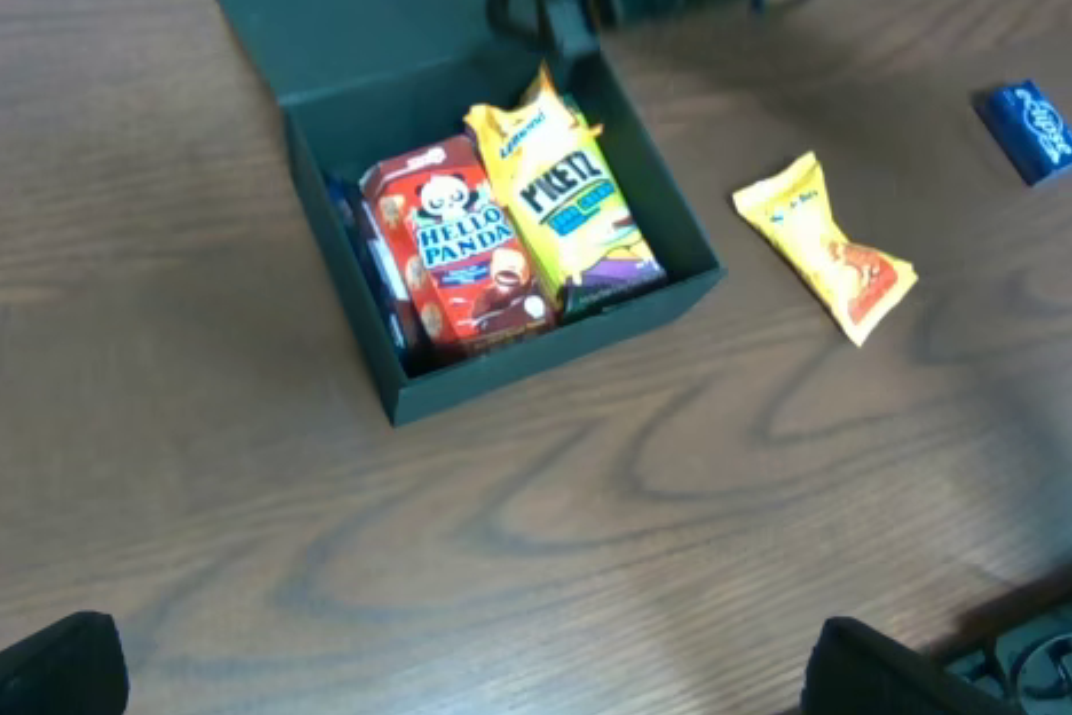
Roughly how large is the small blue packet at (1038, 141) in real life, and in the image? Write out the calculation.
Physical size ≈ 7.8 cm
Edge pixels: (1000, 88), (1060, 172)
Apparent size = sqrt((1060 - 1000)^2 + (172 - 88)^2) = 103 px
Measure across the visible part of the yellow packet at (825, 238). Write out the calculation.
Physical size ≈ 11.8 cm
Edge pixels: (773, 179), (888, 309)
Apparent size = sqrt((888 - 773)^2 + (309 - 179)^2) = 174 px
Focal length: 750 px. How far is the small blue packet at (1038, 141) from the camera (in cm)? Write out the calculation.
Depth = focal length * physical size / apparent size = 750 * 7.8 / 103 = 56.8 cm
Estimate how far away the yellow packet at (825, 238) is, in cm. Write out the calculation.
Depth = focal length * physical size / apparent size = 750 * 11.8 / 174 = 50.9 cm
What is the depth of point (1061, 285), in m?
0.539
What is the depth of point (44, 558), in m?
0.406
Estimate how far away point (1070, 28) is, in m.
0.617
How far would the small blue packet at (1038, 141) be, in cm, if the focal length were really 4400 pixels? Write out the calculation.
Depth = focal length * physical size / apparent size = 4400 * 7.8 / 103 = 333.2 cm
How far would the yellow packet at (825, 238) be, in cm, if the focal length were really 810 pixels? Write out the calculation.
Depth = focal length * physical size / apparent size = 810 * 11.8 / 174 = 54.9 cm
